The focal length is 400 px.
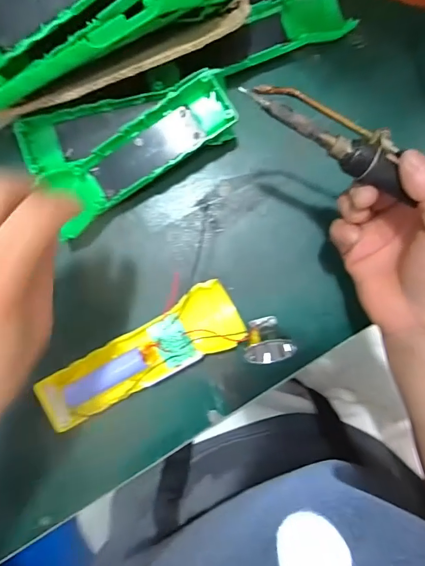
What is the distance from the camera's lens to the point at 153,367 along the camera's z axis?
30.1cm

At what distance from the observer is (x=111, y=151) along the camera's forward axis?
1.021 feet

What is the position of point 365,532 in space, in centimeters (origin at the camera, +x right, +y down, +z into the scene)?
(9.4, 15.3, 24.5)

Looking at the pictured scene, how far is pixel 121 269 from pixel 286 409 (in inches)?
9.01

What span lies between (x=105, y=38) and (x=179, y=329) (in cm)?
20.0

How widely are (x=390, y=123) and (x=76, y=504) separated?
16.19 inches

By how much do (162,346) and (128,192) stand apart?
0.120 metres

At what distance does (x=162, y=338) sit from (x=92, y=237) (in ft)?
0.337

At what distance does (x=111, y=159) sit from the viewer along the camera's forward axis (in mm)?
314

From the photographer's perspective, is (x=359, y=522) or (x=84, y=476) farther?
(x=84, y=476)

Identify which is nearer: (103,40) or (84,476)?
(103,40)

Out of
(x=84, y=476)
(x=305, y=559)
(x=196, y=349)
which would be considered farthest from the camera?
(x=84, y=476)

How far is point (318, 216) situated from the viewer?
0.322 meters

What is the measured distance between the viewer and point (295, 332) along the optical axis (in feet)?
1.079

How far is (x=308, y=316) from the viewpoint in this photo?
12.88 inches

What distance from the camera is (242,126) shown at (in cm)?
33.5

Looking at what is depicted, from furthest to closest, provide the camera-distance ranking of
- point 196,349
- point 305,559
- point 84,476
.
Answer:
point 84,476
point 196,349
point 305,559

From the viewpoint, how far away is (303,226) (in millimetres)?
324

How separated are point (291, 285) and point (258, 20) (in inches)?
8.59

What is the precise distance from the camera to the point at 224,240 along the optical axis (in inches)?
13.04

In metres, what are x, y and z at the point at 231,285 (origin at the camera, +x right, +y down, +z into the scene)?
(0.015, 0.002, 0.334)

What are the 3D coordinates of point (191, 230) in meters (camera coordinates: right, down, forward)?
(-0.017, -0.043, 0.330)
